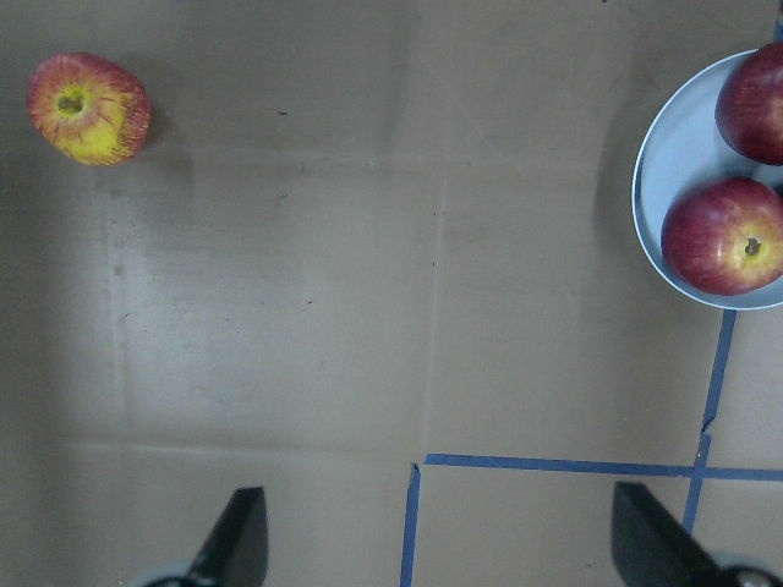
### Where does the plate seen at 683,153 sit, left or right, with respect to the gripper?
right

### Find: distance between gripper tips and the apple seen at 88,107. (in inches) Roughly is fine. Number only.
13

### Please tell me the depth of the plate as seen from the camera. (in inches) Roughly is fine. Number only.
16

### Estimate the vertical offset, in the gripper's frame, from the end-effector axis to the plate. (in inches) Roughly is fine.
up by 5

